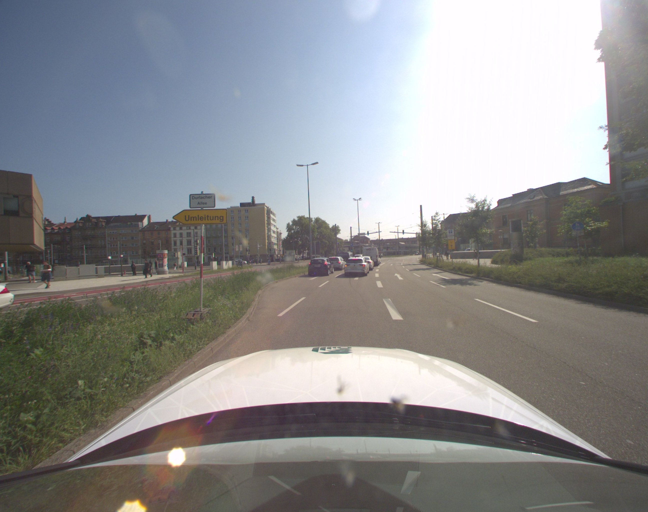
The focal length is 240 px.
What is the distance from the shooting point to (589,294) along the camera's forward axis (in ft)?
24.5

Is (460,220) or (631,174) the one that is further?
(460,220)

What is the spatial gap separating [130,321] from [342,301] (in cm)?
554

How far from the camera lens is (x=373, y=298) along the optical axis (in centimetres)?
865

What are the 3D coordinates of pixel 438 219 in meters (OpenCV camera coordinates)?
(12.71, -4.05, 28.06)

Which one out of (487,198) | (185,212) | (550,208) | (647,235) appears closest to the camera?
(185,212)

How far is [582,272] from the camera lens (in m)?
8.76

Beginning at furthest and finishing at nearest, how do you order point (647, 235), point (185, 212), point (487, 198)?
point (647, 235) > point (487, 198) > point (185, 212)

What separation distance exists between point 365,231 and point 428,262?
18951mm

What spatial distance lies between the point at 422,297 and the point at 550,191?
58959 millimetres

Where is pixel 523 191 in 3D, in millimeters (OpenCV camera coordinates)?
(43953, -13925, 54634)

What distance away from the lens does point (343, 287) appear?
12.0 m

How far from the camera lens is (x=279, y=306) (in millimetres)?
7451

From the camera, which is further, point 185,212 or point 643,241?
point 643,241

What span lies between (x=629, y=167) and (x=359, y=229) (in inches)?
1698

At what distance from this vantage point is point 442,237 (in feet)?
92.1

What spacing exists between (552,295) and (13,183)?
3001 cm

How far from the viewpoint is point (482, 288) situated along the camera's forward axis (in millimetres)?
10472

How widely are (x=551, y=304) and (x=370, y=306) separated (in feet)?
17.7

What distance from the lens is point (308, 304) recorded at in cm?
775

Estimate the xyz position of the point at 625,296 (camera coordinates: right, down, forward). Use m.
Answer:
(8.00, 1.13, 6.54)

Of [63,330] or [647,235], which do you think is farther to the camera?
[647,235]

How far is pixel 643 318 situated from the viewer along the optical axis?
17.8 ft
